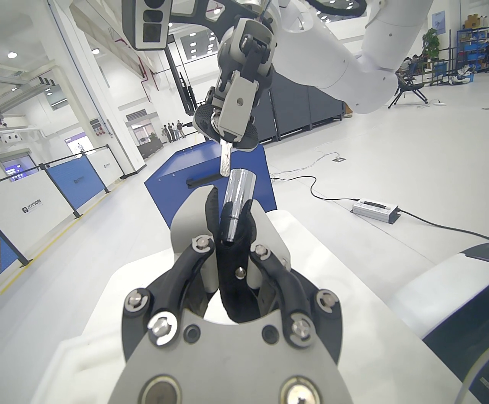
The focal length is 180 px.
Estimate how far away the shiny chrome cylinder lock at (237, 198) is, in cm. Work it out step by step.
True size ≈ 5.0 cm
Endpoints: (229, 241), (244, 169)
Apparent size = √((244 − 229)² + (241 − 169)²) = 74 px
Distance = focal length × true size ÷ apparent size = 180 × 5.0 ÷ 74 = 12.2 cm
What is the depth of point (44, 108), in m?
4.727
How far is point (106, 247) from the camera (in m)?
2.074
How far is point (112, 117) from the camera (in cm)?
514.7
